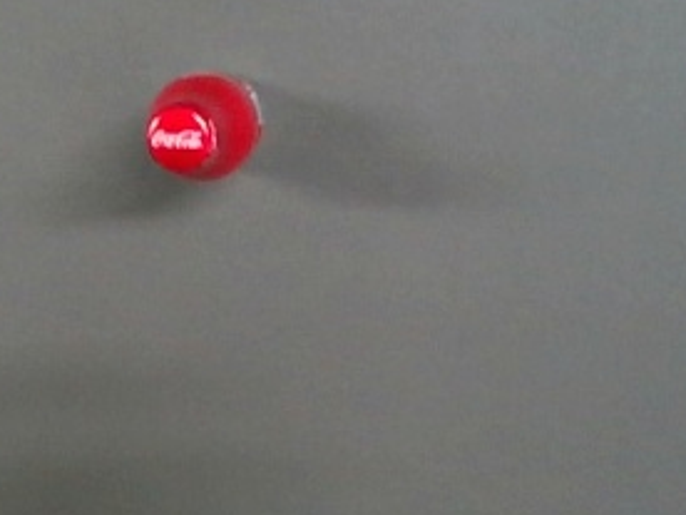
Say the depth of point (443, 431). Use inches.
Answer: 23.5
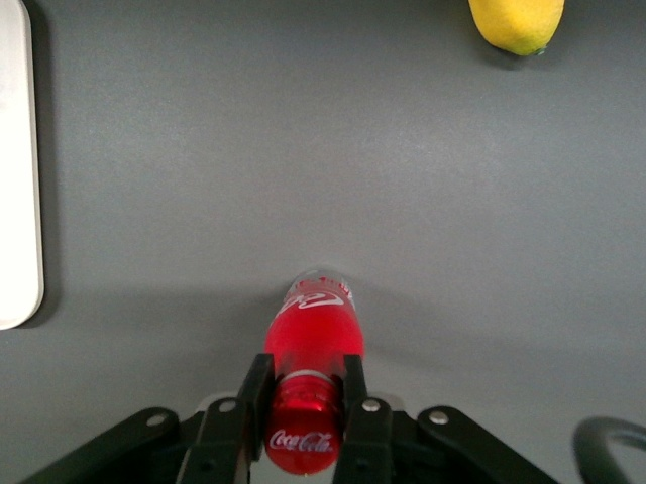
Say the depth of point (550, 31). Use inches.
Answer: 10.1
